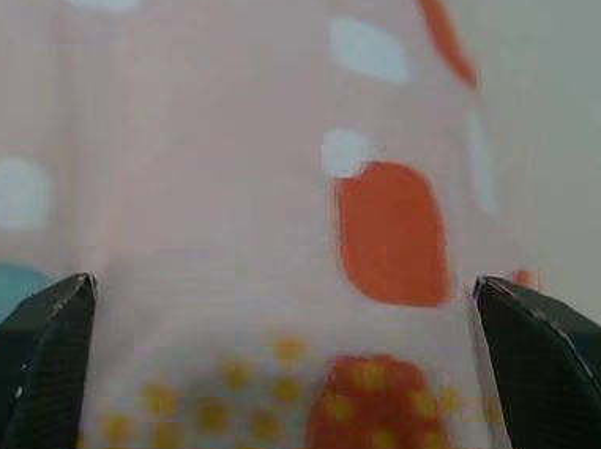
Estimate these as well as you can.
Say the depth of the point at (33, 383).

77 mm.

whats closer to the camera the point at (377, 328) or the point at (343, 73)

The point at (377, 328).

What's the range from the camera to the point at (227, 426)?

98 mm.

